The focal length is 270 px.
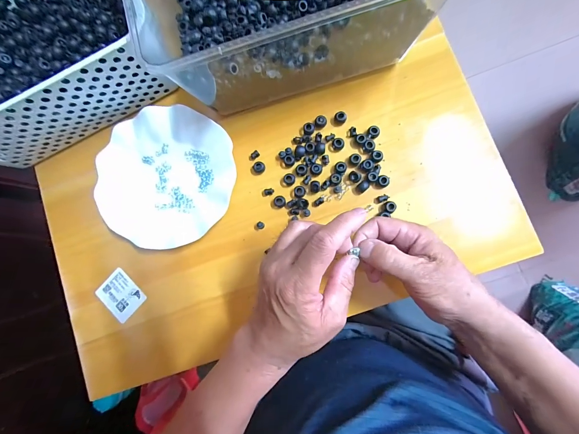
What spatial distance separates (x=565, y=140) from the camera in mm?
706

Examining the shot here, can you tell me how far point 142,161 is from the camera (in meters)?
0.364

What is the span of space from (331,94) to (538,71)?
1097 millimetres

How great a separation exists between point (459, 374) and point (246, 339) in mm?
321

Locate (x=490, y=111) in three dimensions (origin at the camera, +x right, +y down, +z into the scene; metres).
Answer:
(0.846, -0.442, 1.122)

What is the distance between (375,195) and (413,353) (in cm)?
23.2

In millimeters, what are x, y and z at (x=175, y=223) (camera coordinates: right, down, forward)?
(-149, 9, 348)

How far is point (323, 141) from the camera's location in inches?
13.66

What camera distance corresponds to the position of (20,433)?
20.58 inches

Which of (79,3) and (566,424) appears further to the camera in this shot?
(79,3)

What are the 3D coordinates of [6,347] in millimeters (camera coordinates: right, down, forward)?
(-565, 261, 534)

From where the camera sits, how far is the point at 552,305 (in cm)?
68.4

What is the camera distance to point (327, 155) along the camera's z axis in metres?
0.345

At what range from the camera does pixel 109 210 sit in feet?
1.143

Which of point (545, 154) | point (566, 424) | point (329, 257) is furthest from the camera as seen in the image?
point (545, 154)

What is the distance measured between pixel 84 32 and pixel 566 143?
41.84 inches

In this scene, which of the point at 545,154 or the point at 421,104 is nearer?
the point at 421,104

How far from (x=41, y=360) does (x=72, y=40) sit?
652 millimetres

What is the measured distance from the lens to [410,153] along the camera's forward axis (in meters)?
0.339

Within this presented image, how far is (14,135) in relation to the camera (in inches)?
12.40

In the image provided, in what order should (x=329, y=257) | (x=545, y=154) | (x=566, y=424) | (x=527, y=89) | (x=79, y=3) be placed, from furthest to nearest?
(x=527, y=89), (x=545, y=154), (x=79, y=3), (x=566, y=424), (x=329, y=257)

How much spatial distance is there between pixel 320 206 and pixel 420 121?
0.545 ft

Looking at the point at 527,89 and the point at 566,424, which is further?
the point at 527,89
